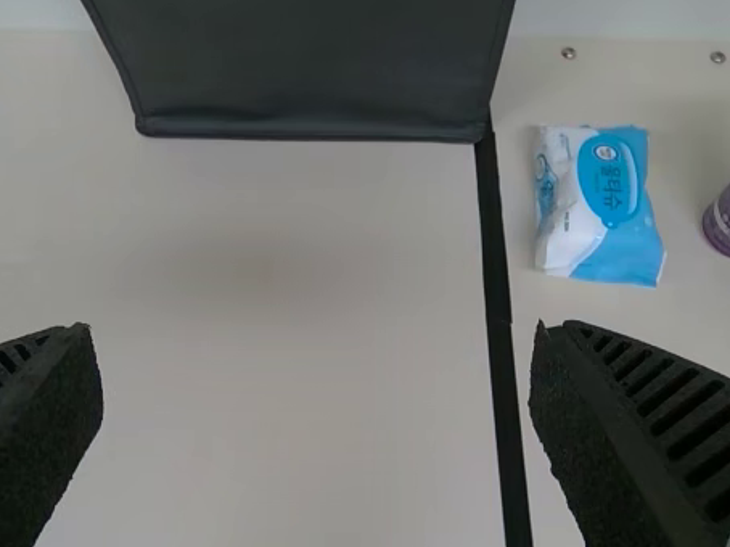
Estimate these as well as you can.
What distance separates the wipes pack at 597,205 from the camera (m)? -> 0.457
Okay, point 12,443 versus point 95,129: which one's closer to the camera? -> point 12,443
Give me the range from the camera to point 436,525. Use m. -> 0.405
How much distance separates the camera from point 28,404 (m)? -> 0.087
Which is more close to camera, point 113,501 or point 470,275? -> point 113,501
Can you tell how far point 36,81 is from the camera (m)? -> 0.573
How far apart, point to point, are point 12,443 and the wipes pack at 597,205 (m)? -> 0.438
